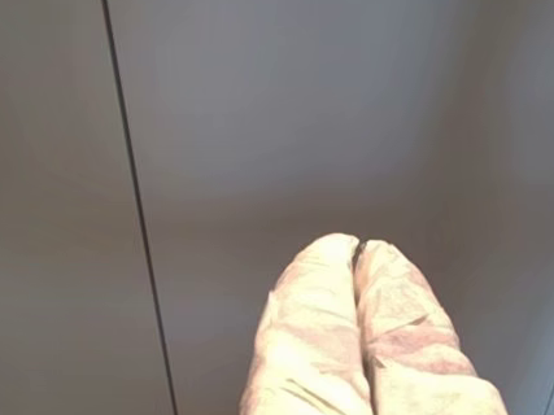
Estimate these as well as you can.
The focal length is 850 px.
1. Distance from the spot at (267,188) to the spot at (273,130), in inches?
about 2.6 inches
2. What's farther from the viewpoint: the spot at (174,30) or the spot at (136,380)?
the spot at (136,380)
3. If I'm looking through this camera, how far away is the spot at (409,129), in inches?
about 30.6 inches
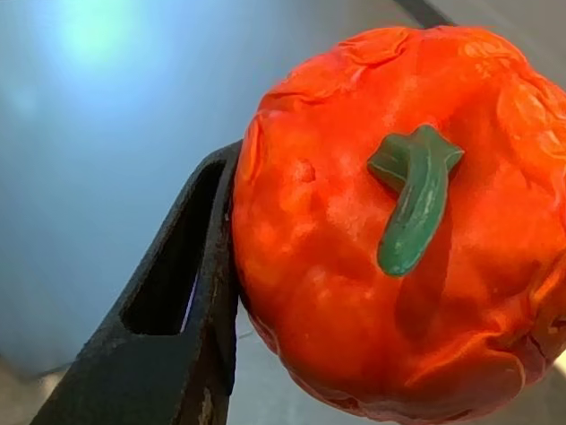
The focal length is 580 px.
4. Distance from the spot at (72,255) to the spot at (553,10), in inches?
about 32.7 inches
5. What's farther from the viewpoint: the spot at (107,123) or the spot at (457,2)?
the spot at (107,123)
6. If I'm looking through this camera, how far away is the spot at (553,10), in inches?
about 15.3 inches
